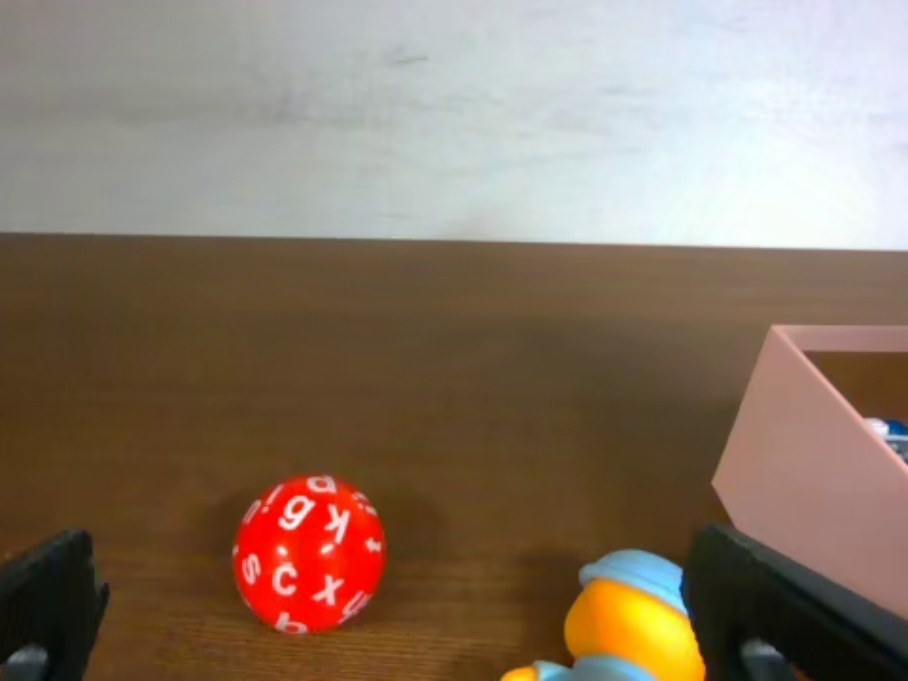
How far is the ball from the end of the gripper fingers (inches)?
5.7 in
